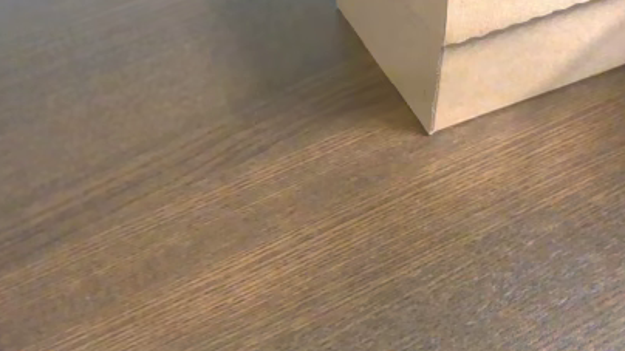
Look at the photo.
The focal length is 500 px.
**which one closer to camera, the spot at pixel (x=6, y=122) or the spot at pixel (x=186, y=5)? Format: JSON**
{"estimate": "spot at pixel (x=6, y=122)"}

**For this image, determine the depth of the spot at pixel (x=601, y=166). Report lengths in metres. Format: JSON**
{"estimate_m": 0.248}

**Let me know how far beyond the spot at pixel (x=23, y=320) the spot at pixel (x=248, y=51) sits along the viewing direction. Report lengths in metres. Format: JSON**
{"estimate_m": 0.104}

